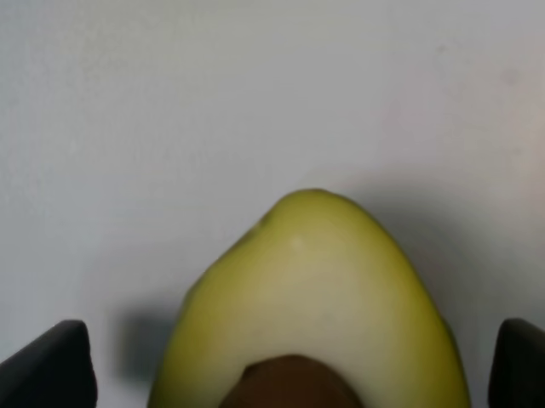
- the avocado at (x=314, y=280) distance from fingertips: 0.031 m.
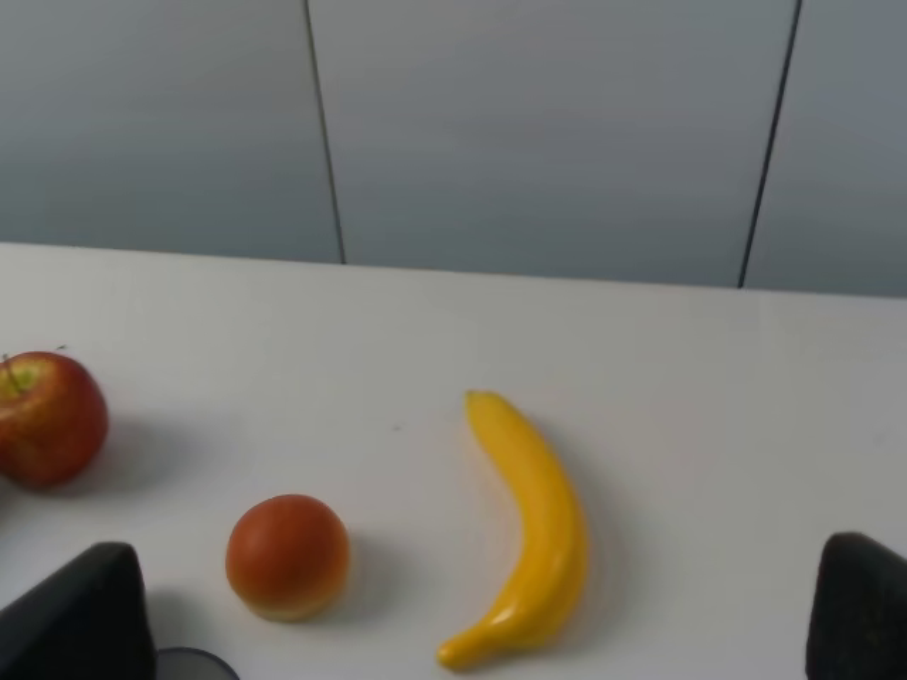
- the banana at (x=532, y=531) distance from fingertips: 0.370 m.
